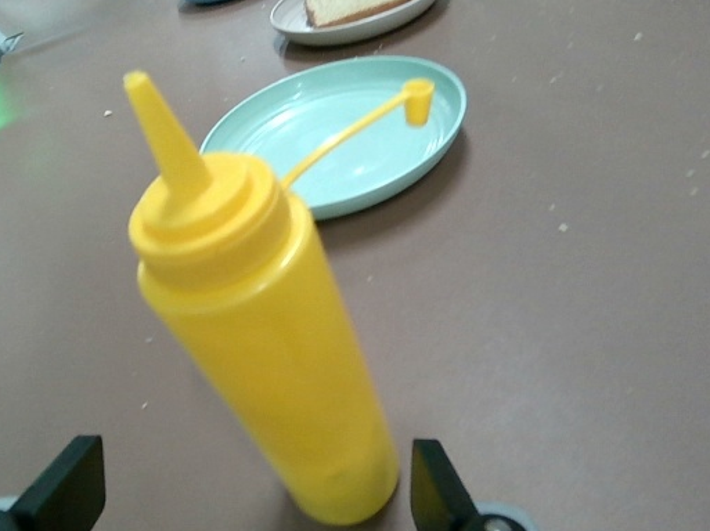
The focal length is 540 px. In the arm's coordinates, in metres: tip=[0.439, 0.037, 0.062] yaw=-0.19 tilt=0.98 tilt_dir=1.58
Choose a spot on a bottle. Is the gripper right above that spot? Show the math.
Bottle: at (255, 336)
Where the gripper would land: (263, 451)
Gap right in the picture: about 0.016 m
Gap up in the picture: about 0.000 m
Picture right, in the arm's axes = (cos(yaw), sin(yaw)) = (cos(-0.19), sin(-0.19)) = (0.982, -0.189)
Picture up, in the arm's axes = (-sin(yaw), cos(yaw)) = (0.189, 0.982)
Move = gap right * picture right + gap up * picture up = 0.016 * (0.982, -0.189) + 0.000 * (0.189, 0.982) = (0.016, -0.003) m
Goal = tip + move = (0.439, 0.037) + (0.016, -0.003) = (0.455, 0.034) m
Length of the move = sqrt(0.016^2 + (-0.003)^2) = 0.016 m
Lined up (within 0.02 m)? 0.016 < 0.02, so yes
